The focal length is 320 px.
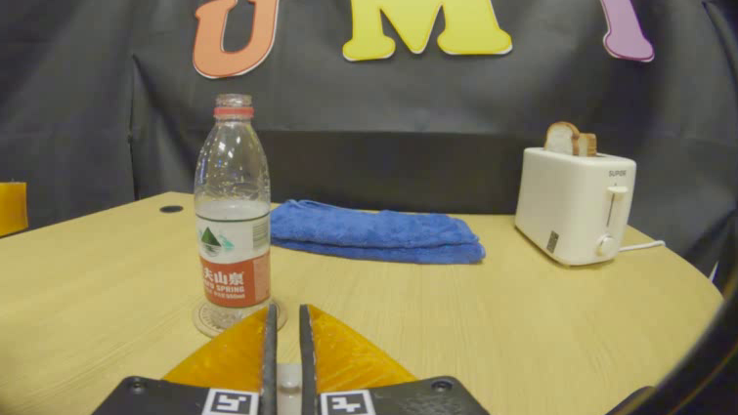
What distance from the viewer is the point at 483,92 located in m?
0.540

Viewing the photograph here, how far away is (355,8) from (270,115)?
348 millimetres

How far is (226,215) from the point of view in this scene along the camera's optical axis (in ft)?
0.707

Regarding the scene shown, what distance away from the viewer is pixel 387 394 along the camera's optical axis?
7.8cm

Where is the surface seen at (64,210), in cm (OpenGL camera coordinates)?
(-83.8, -4.7, -56.8)

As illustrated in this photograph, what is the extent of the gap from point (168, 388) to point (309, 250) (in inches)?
15.61

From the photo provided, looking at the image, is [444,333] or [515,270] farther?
[515,270]

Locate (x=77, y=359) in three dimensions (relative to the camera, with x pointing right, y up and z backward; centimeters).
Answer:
(-22.0, -16.1, -14.3)

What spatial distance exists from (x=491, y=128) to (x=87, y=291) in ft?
2.291

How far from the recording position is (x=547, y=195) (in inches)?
16.98

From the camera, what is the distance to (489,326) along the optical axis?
277mm

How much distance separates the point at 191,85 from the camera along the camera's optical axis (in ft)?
2.256

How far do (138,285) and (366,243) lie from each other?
31.6cm

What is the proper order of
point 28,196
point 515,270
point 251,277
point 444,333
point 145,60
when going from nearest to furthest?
point 251,277 → point 444,333 → point 515,270 → point 28,196 → point 145,60

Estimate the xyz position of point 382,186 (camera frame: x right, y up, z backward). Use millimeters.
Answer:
(29, 50, -648)

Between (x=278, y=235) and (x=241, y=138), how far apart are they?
0.287 meters

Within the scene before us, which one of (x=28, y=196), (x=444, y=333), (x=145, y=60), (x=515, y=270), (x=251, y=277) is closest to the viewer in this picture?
(x=251, y=277)

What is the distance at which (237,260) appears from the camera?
0.227 meters

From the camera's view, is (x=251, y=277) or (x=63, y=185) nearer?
(x=251, y=277)

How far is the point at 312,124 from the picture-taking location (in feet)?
2.094

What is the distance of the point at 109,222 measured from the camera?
476mm

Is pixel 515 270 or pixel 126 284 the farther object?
pixel 515 270

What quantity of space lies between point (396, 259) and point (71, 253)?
49.7cm
